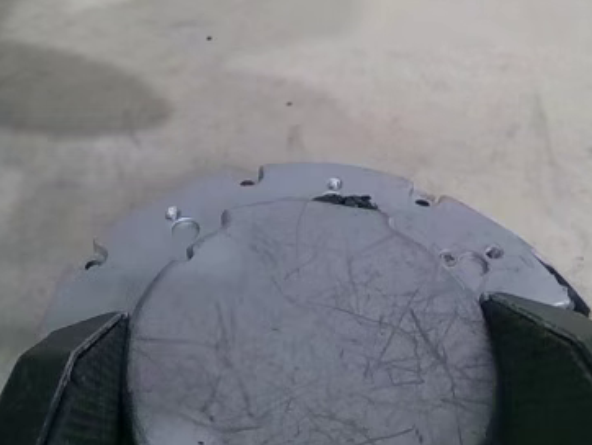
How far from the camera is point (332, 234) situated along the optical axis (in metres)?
0.111

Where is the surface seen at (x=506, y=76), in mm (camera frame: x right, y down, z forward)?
(59, -41, 192)

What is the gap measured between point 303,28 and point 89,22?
0.068 metres

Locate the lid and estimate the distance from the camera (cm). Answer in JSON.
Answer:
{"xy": [314, 364], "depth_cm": 9.5}

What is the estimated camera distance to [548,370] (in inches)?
3.25

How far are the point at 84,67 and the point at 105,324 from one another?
12.2 centimetres

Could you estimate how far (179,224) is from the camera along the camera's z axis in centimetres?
11.9

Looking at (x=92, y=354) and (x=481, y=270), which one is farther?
(x=481, y=270)

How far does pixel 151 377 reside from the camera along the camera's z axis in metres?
0.092

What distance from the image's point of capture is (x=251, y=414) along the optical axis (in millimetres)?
89

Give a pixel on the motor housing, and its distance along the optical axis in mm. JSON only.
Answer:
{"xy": [304, 431], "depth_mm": 87}

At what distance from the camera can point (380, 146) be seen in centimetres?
17.4

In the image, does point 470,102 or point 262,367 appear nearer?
point 262,367

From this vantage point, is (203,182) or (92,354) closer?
(92,354)

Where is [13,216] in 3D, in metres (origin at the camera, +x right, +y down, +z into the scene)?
(-0.069, -0.001, 0.154)

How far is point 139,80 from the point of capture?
0.619 feet

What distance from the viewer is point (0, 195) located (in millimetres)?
158

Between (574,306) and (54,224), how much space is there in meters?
0.114

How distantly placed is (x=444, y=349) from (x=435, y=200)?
0.037 metres
